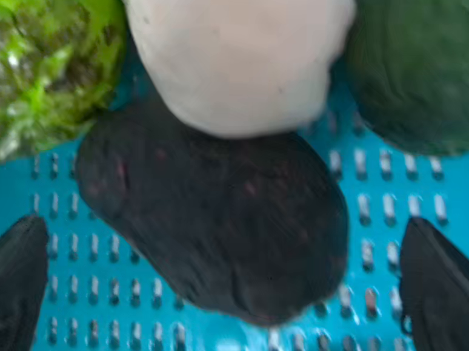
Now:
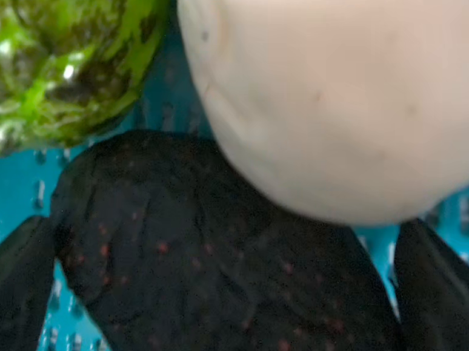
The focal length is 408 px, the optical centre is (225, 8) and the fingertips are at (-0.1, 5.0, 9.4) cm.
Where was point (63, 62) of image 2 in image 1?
[53, 60]
